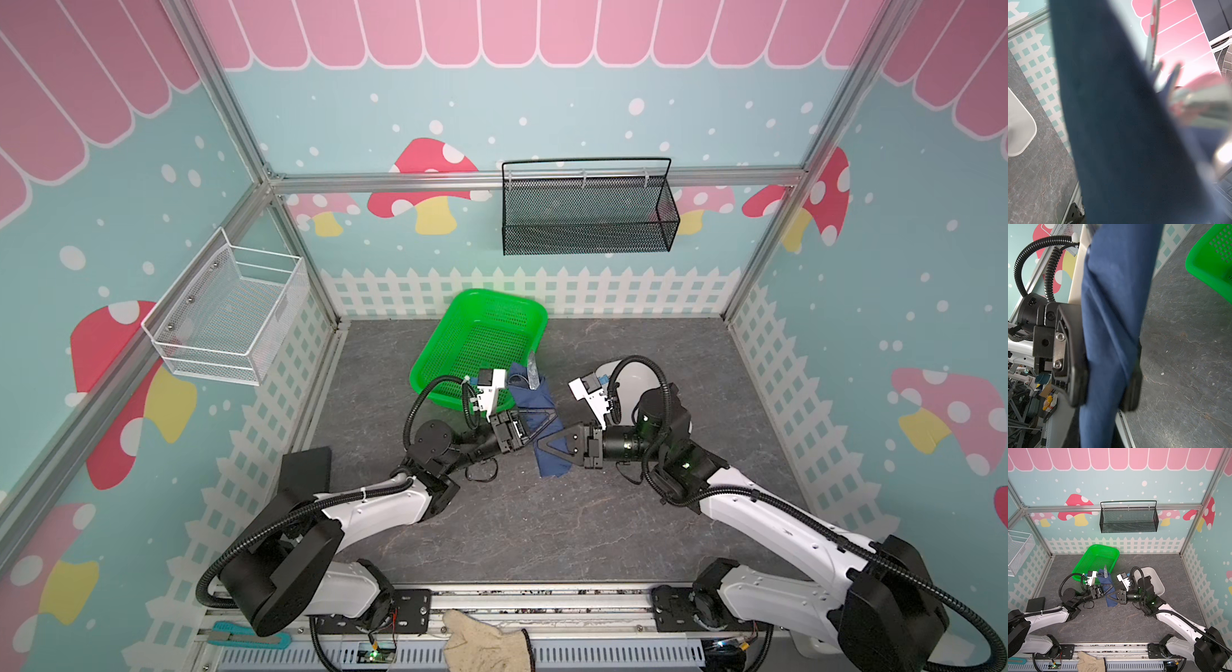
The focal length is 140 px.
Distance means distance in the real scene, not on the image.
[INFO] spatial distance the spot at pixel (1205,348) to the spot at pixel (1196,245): 23.0 cm.
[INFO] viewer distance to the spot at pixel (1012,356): 30.8 cm.
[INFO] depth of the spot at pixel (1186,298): 45.0 cm.
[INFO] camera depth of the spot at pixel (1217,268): 38.6 cm.
